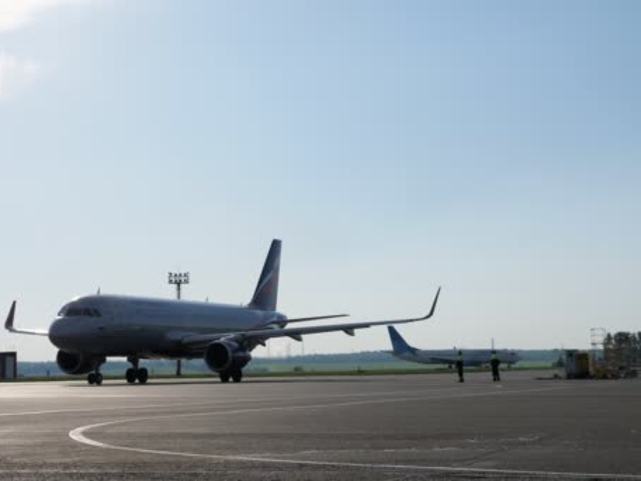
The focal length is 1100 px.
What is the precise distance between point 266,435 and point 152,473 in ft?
16.5

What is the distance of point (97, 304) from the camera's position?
172 ft

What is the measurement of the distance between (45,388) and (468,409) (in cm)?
2692

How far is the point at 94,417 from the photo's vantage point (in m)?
20.5

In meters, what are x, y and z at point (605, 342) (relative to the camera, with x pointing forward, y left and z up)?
(65.18, -16.76, -6.00)

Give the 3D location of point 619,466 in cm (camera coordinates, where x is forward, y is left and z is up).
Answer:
(1085, -293, -221)

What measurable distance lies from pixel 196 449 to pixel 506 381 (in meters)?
35.0

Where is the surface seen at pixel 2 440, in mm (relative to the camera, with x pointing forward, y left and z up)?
(14614, 4236, -2665)

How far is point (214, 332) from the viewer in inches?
2396

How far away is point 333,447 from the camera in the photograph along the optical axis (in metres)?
13.3

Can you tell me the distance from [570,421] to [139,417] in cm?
775

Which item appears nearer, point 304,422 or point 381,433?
point 381,433

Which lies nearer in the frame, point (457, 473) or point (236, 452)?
point (457, 473)

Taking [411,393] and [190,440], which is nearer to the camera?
[190,440]

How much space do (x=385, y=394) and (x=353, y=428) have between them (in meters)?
14.6

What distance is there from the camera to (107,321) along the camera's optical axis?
5236 centimetres

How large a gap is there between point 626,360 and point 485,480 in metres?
64.3

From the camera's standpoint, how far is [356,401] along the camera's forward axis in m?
26.4

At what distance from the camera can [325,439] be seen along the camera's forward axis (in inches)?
574

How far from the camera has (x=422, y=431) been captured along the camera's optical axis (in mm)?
15905

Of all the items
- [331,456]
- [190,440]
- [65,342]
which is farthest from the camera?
[65,342]

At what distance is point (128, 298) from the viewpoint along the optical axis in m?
54.4

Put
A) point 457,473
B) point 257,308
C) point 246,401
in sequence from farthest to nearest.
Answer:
1. point 257,308
2. point 246,401
3. point 457,473
